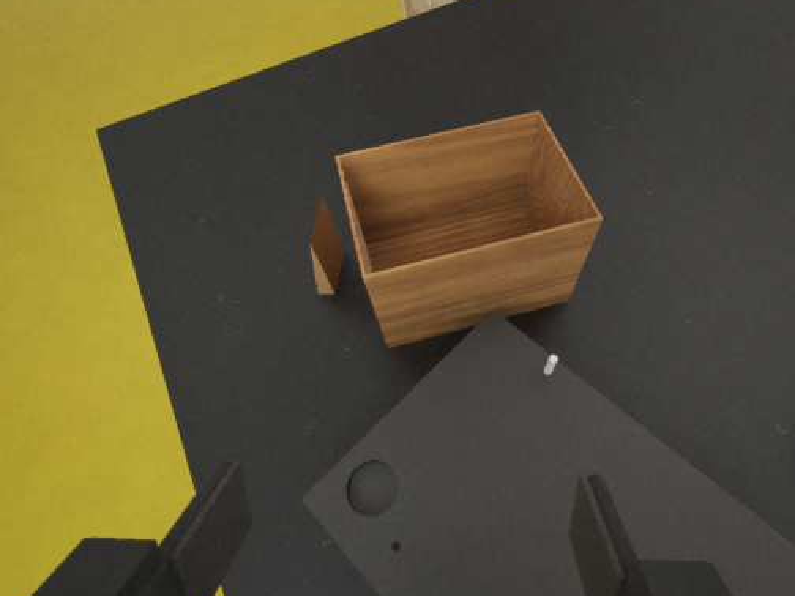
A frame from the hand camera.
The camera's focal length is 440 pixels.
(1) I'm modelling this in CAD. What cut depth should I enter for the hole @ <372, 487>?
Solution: around 0.008 m
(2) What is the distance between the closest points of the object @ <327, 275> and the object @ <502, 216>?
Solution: around 0.017 m
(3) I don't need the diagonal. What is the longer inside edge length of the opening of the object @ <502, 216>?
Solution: around 0.137 m
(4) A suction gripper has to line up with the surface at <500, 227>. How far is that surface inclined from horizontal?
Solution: around 0°
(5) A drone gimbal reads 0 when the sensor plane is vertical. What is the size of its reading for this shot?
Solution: around 59°
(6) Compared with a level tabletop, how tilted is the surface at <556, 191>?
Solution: around 90°
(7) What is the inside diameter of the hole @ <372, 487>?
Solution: around 0.029 m
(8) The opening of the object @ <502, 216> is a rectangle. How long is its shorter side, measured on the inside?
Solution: around 0.095 m
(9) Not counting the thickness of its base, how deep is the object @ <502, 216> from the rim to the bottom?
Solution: around 0.093 m
